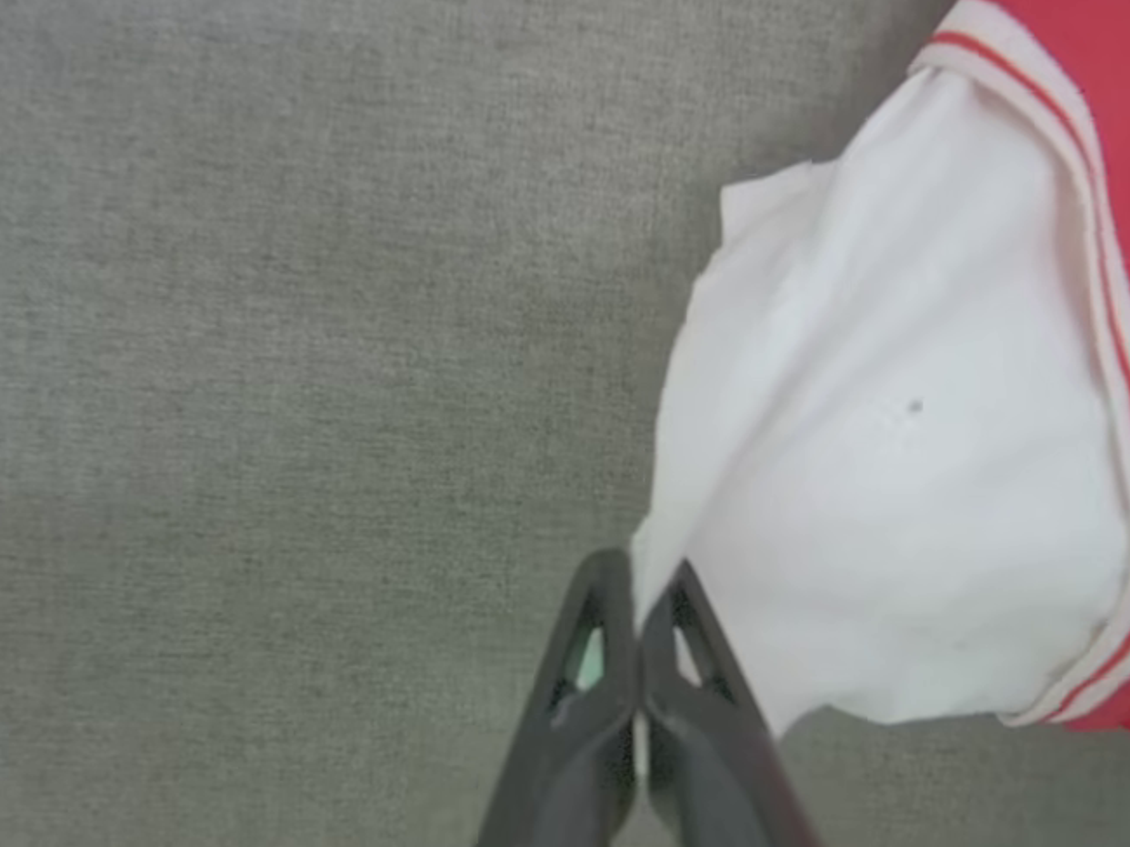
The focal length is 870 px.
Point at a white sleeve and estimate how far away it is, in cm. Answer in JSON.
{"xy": [889, 496], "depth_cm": 14.0}
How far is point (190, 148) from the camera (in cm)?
16.4
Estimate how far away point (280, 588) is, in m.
0.17
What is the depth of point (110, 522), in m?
0.16
